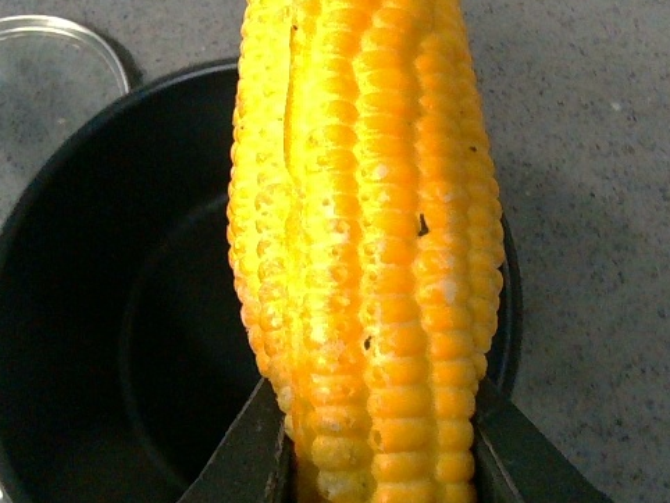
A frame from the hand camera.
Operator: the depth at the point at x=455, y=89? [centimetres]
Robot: 9.0
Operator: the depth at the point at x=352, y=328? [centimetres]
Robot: 7.5
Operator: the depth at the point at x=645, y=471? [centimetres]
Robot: 21.4
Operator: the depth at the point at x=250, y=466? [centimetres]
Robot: 6.9
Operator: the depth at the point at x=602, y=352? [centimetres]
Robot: 23.0
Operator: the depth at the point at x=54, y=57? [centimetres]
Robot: 30.6
